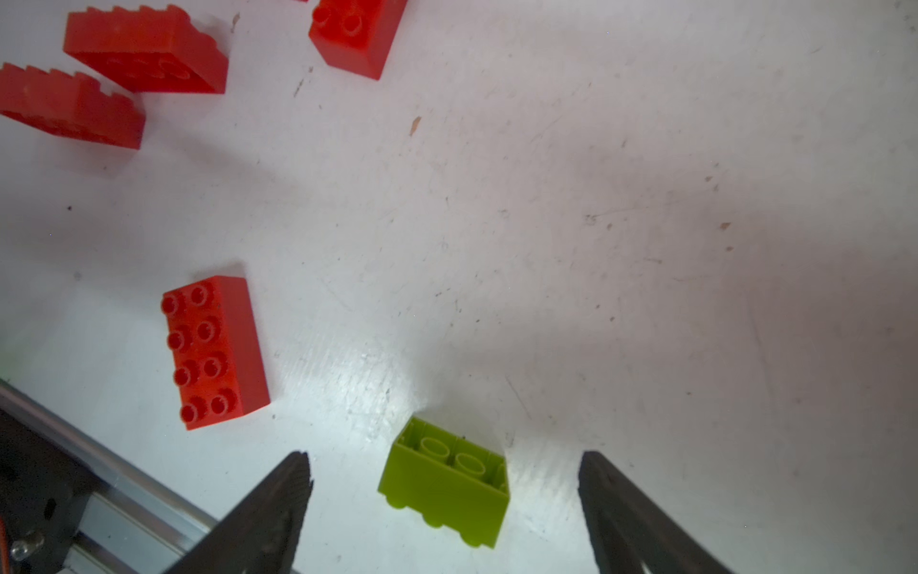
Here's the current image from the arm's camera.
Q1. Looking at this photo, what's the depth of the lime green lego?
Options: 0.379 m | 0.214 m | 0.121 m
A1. 0.121 m

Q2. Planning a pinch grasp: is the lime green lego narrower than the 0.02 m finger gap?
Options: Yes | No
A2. No

